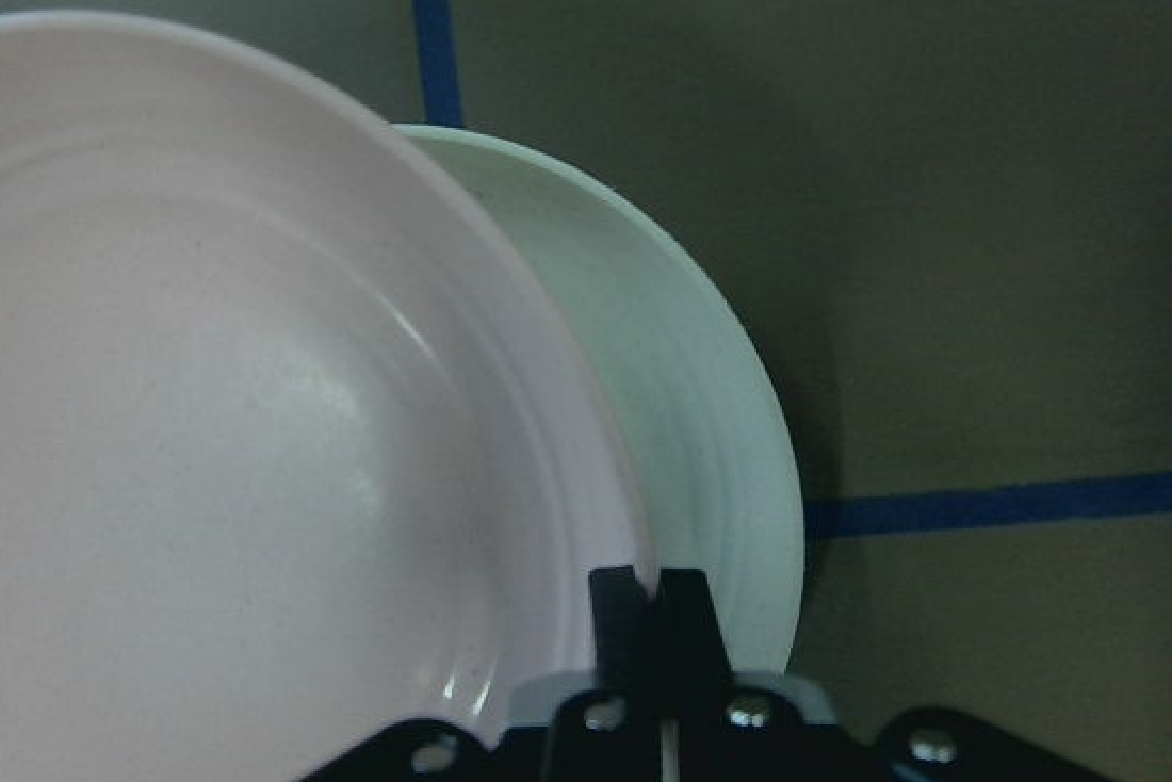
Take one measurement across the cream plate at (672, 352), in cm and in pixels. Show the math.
Real span ≈ 12.3 cm
Edges: (523, 148), (798, 606)
Span in pixels = √((798 - 523)² + (606 - 148)²) = 534 px
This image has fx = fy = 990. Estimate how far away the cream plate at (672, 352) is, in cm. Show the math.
Depth = focal length · real span / span in pixels = 990 · 12.3 / 534 = 22.8 cm
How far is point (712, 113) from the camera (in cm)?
25.2
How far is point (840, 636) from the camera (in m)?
0.254
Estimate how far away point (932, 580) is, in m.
0.249
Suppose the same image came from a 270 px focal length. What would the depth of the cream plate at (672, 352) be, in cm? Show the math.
Depth = focal length · real span / span in pixels = 270 · 12.3 / 534 = 6.2 cm
